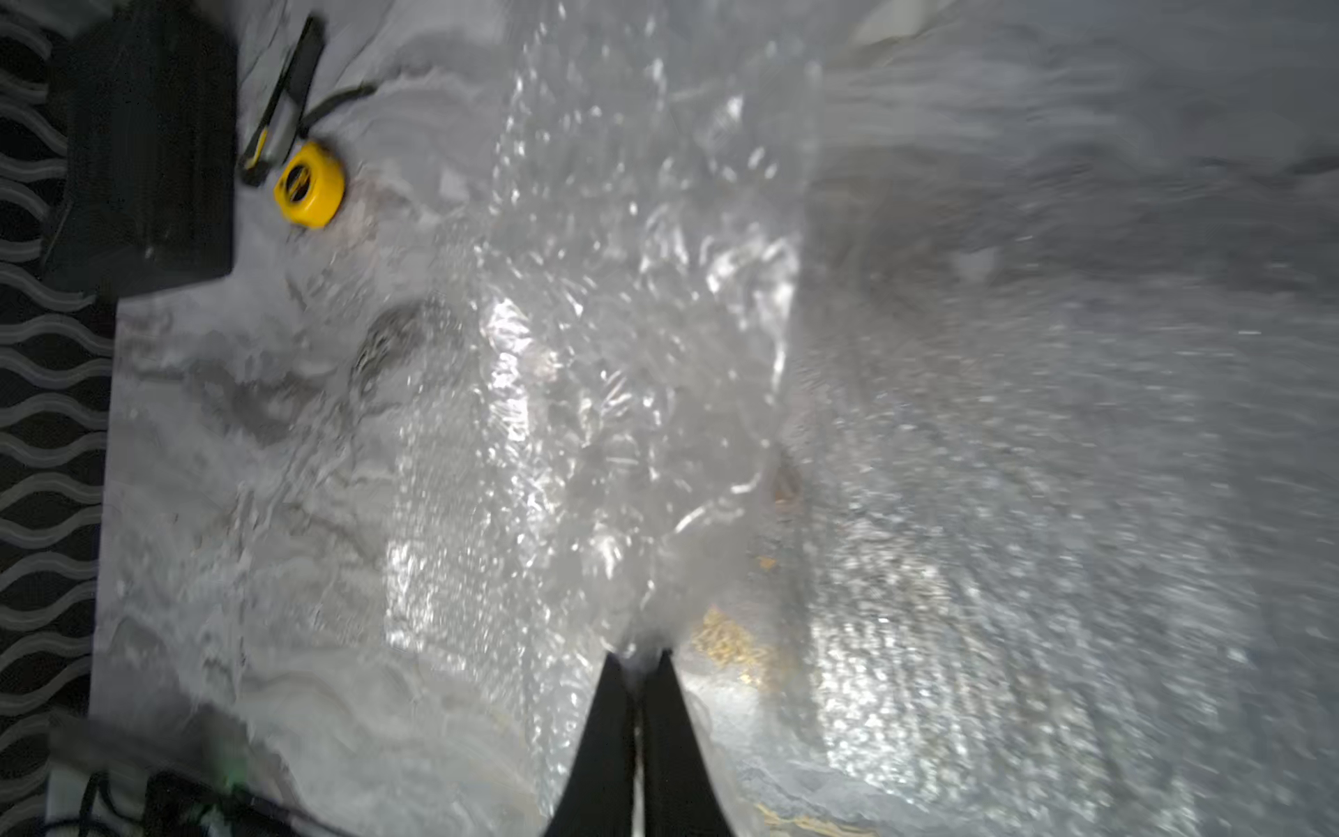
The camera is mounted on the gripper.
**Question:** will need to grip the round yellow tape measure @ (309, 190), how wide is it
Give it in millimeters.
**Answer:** Somewhere near 55mm.

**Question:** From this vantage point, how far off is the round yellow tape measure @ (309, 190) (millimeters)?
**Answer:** The depth is 384mm.

